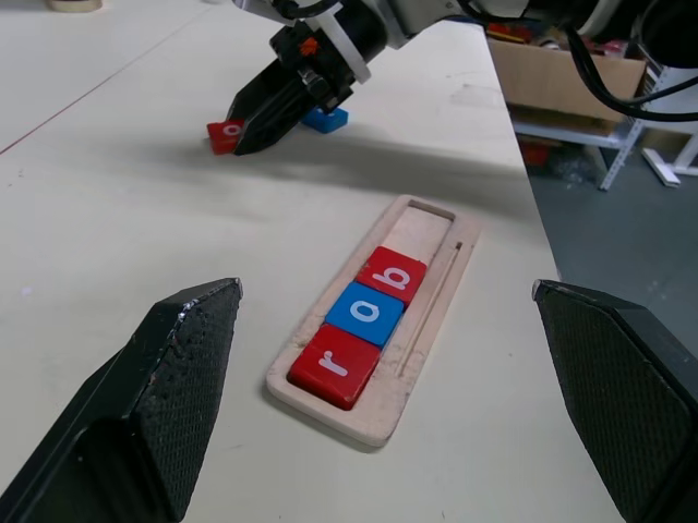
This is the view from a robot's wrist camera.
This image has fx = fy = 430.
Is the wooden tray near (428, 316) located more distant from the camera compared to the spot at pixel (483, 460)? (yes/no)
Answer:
yes
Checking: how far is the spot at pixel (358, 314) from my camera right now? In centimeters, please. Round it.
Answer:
The depth is 21 centimeters.
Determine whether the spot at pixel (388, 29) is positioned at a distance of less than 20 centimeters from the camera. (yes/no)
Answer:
no
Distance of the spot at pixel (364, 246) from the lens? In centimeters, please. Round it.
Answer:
26 centimeters, roughly.
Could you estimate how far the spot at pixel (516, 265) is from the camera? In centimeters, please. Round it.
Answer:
That's 27 centimeters.
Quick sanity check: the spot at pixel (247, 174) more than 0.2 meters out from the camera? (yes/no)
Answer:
yes
